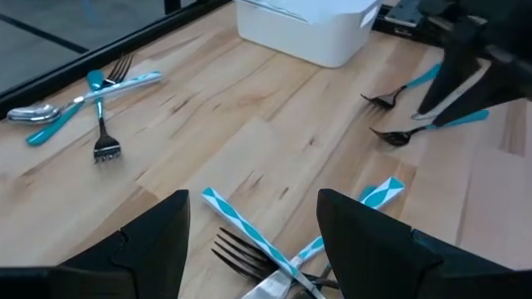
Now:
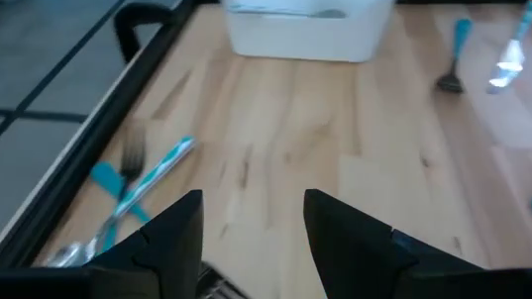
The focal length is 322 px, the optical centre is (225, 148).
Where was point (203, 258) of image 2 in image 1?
[118, 138]
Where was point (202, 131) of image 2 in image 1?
[175, 74]
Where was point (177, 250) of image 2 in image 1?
on the gripper
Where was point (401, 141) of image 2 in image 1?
[308, 123]
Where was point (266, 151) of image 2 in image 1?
[206, 99]
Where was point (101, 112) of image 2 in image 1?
[116, 40]
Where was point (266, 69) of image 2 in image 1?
[252, 51]
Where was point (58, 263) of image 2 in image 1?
[36, 109]
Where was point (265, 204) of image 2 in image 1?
[179, 125]
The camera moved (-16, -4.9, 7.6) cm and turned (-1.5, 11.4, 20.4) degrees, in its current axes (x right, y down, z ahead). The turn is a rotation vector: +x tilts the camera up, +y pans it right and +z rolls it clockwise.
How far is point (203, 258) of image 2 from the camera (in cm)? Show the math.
Match in image 1: (118, 138)
Lens distortion: small
Corrected for the turn = (118, 138) rotated by (1.5, -11.4, -20.4) degrees = (44, 182)
Parallax in x = 44 - 203 = -159 px
Pixels from centre = 44 - 225 = -181 px
Depth = (focal length * move right - pixels from centre * move ahead) / parallax = (322 * (-16) - (-181) * 7.6) / (-159) = (-5152 - (-1375.6)) / (-159) = -3776.4 / (-159) = 23.8 cm
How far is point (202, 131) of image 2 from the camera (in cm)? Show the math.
Match in image 1: (175, 74)
Lens distortion: small
Corrected for the turn = (175, 74) rotated by (1.5, -11.4, -20.4) degrees = (81, 96)
Parallax in x = 81 - 202 = -121 px
Pixels from centre = 81 - 225 = -144 px
Depth = (focal length * move right - pixels from centre * move ahead) / parallax = (322 * (-16) - (-144) * 7.6) / (-121) = (-5152 - (-1094.4)) / (-121) = -4057.6 / (-121) = 33.5 cm
